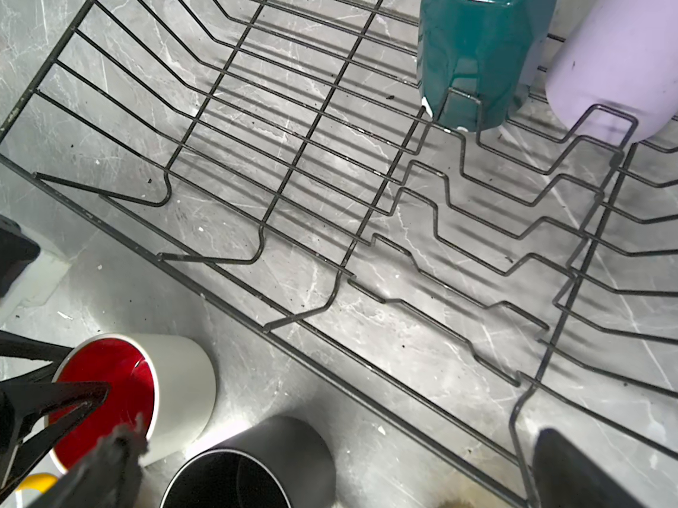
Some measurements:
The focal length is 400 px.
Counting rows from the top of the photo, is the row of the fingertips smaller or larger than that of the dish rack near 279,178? The row number is larger for the fingertips.
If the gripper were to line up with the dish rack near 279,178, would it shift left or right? It's left for the dish rack near 279,178.
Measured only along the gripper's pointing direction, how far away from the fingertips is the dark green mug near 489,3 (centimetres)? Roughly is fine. The dark green mug near 489,3: 17 centimetres.
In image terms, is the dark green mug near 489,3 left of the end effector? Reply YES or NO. NO
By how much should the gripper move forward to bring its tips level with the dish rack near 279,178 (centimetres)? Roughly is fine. It's 27 centimetres.
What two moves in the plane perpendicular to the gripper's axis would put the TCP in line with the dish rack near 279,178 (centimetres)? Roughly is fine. The gripper should go 4 centimetres to the left and 4 centimetres down.
